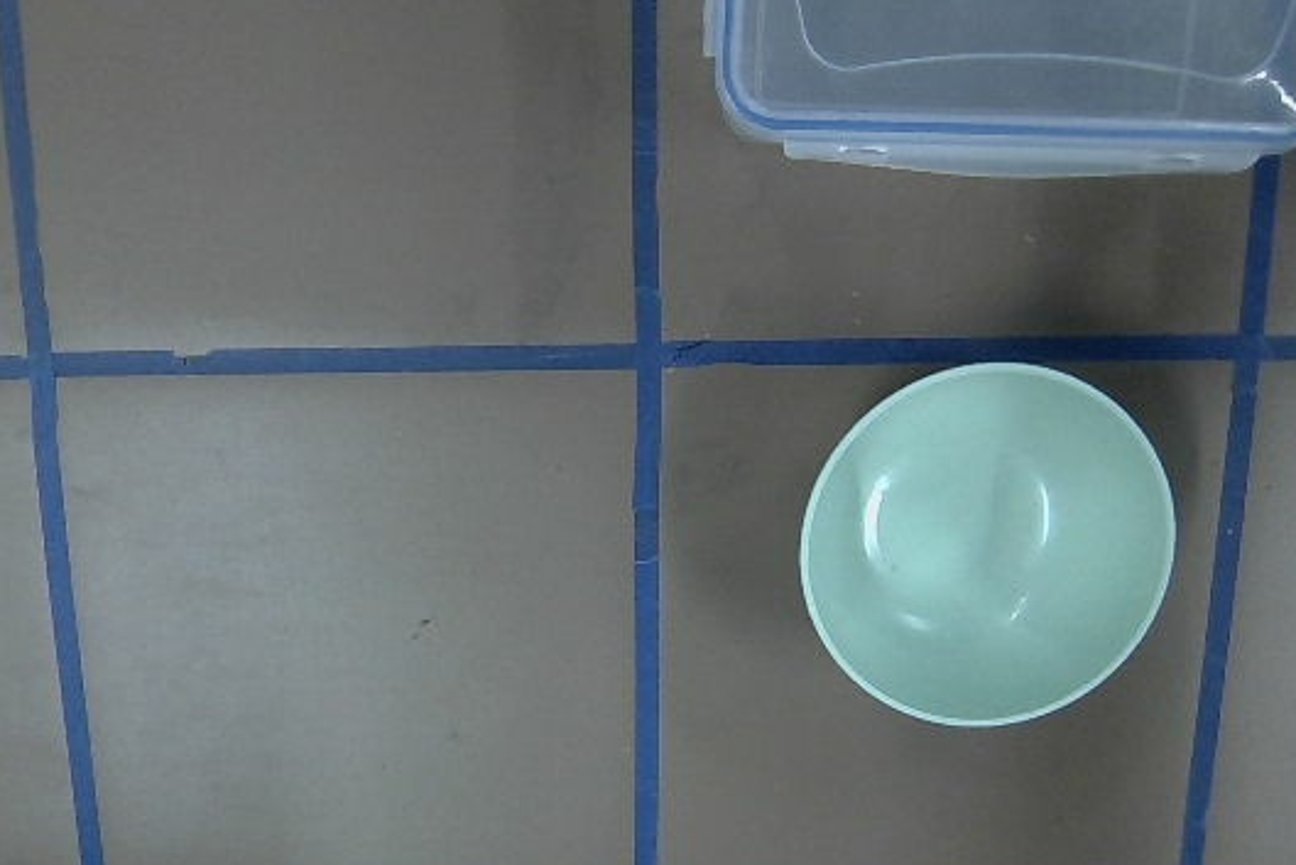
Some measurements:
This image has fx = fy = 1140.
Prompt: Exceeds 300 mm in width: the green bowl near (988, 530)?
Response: no

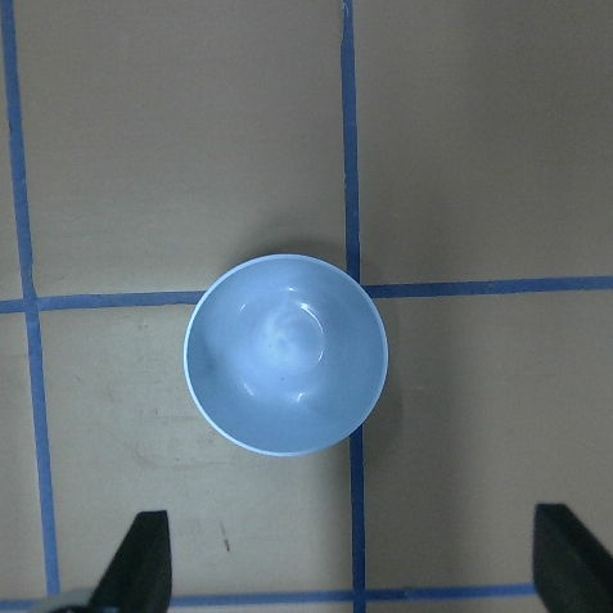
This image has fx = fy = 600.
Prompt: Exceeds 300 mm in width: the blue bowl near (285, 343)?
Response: no

